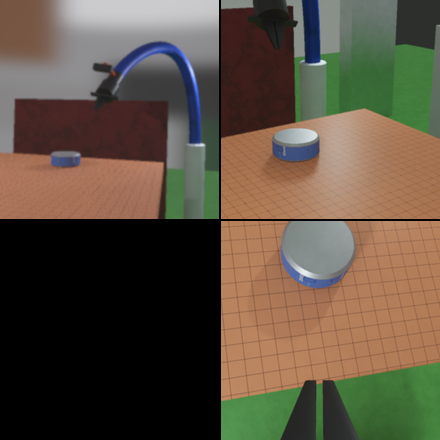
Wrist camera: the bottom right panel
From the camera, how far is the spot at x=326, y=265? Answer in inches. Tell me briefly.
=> The spot at x=326, y=265 sits 11 in from the camera.
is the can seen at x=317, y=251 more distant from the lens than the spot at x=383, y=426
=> No
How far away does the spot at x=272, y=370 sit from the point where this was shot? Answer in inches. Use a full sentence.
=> The distance between the lens and the spot at x=272, y=370 is 11 in.
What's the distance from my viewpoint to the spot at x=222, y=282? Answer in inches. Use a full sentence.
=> From the viewpoint of this photo, the spot at x=222, y=282 is 11 in away.
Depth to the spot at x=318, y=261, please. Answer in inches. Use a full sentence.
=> Seen from the camera, the spot at x=318, y=261 lies at a depth of 11 in.
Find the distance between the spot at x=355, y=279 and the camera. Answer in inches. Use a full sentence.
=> Looking through the camera, the spot at x=355, y=279 is about 13 in away.
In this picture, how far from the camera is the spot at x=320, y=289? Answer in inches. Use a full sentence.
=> The camera's distance to the spot at x=320, y=289 comes out to 12 in.
